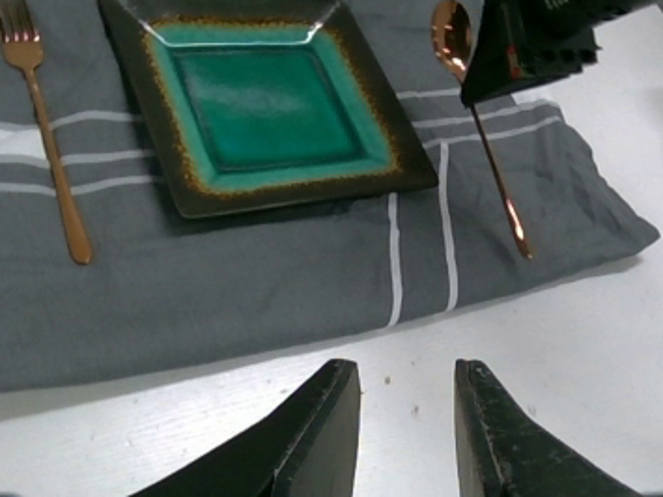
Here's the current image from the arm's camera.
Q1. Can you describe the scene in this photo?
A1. A square green plate with a dark brown rim sits on a grey cloth with pale stripes, with a copper-coloured fork to its left and a matching spoon to its right. The cloth lies on a white surface. Black gripper fingers show at the bottom, and another black mechanical part is at the top right, by the spoon.

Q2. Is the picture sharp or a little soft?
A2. It is a little soft, with fine details slightly blurred.

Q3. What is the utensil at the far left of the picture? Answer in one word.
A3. Fork

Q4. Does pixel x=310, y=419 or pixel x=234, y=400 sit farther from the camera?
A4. Pixel x=234, y=400

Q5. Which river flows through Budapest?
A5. The Danube

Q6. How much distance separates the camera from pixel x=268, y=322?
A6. 18.2 inches

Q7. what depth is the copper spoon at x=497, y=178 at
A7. 22.8 inches

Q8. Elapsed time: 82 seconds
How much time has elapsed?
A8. 82 seconds have elapsed.

